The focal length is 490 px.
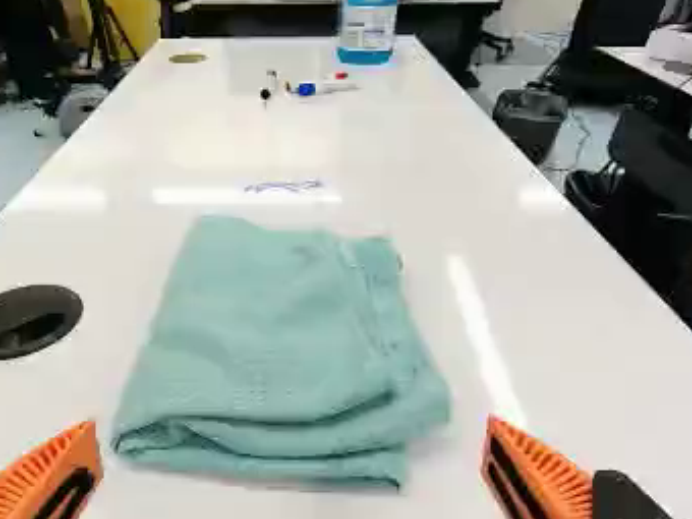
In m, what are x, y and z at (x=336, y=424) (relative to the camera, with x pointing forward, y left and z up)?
(0.240, 0.004, -0.084)

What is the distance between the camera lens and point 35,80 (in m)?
3.19

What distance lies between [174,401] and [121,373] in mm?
52

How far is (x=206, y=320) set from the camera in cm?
29.8

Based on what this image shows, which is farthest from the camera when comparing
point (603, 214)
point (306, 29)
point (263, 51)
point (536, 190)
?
point (306, 29)

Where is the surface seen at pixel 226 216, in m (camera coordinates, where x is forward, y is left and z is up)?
(0.450, 0.110, 0.039)

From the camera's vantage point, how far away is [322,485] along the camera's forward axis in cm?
21.5

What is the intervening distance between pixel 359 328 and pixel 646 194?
4.340ft

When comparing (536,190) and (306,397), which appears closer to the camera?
(306,397)

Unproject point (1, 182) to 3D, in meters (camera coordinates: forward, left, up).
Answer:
(2.263, 1.691, 0.388)

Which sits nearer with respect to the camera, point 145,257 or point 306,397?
point 306,397

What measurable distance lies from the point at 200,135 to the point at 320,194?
0.706ft

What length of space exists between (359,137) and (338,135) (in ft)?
0.09

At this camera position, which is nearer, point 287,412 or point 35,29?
point 287,412

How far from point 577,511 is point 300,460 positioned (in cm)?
12.9

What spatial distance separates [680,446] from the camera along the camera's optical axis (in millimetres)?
262

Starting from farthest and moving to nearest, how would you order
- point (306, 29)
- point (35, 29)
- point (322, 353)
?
point (35, 29) > point (306, 29) > point (322, 353)

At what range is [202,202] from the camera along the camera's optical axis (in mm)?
466

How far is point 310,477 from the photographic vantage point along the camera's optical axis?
218mm

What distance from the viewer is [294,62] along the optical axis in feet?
3.28

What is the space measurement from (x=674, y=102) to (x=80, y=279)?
1048mm

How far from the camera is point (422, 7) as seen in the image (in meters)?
2.11

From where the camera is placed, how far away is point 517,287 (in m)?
0.39
